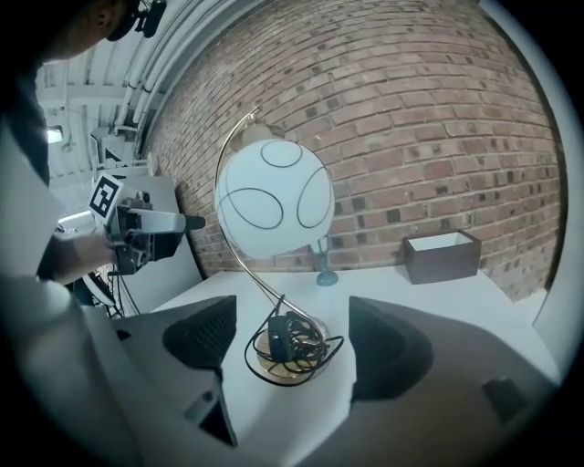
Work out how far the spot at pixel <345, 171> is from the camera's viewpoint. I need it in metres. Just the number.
0.403
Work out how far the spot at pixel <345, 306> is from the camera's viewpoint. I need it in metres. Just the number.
0.312
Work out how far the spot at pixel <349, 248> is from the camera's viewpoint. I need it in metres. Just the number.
0.462
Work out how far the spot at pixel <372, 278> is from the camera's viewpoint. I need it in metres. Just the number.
0.383
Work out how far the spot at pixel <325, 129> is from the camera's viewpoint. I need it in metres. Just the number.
0.386
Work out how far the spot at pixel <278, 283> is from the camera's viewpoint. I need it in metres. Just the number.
0.529
